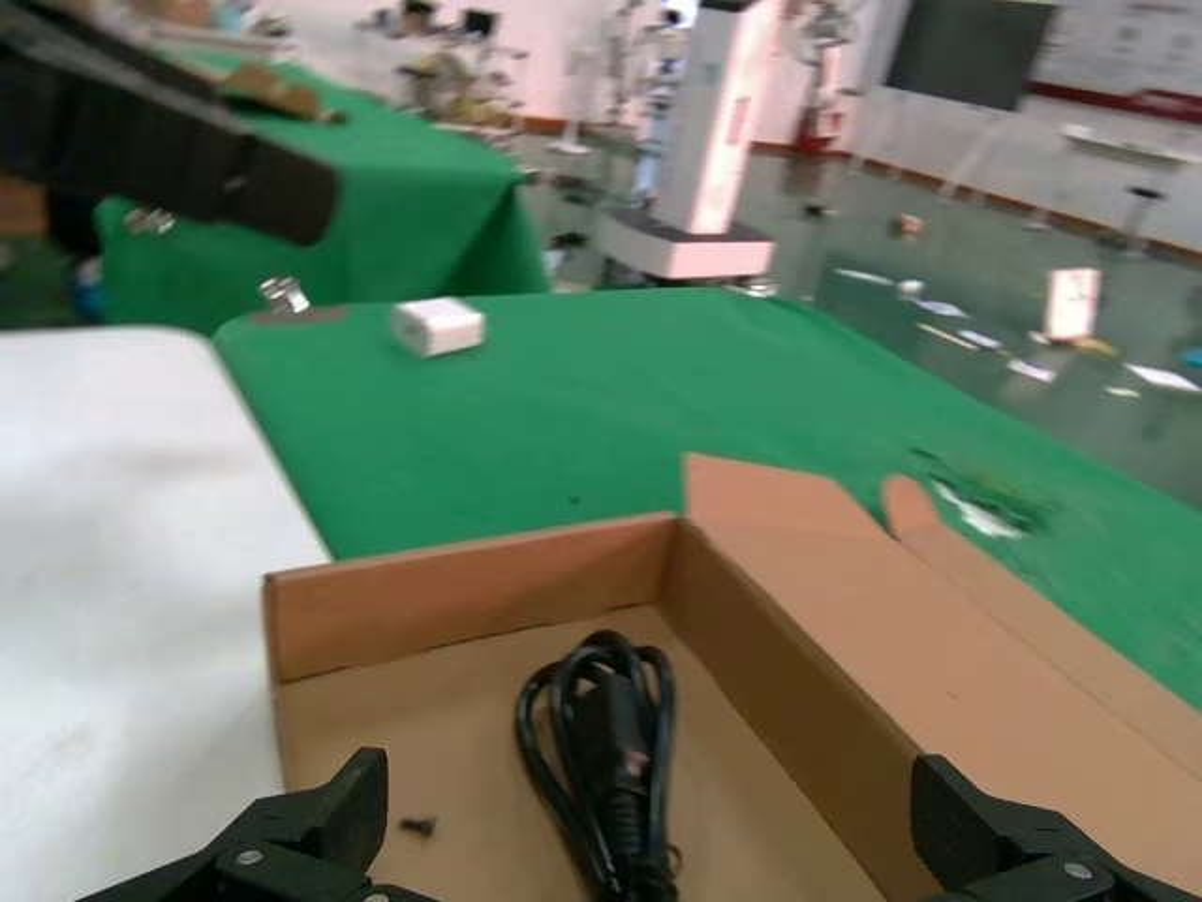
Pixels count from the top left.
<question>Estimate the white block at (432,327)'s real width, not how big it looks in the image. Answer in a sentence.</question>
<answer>It's about 0.067 metres across.</answer>
